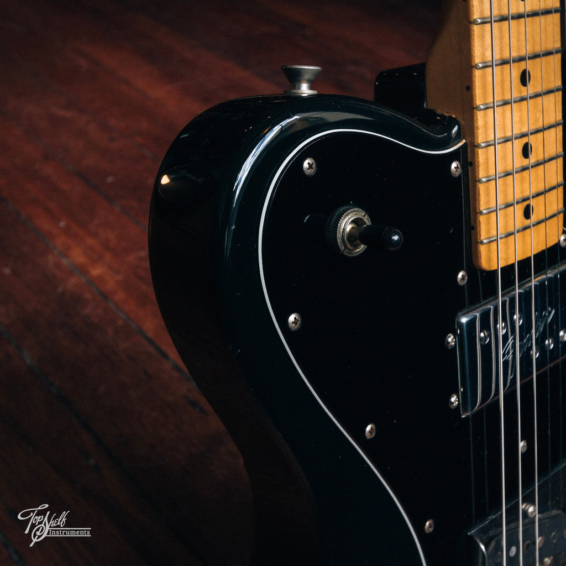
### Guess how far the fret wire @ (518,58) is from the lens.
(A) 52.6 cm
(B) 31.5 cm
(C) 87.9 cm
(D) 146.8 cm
(A) 52.6 cm

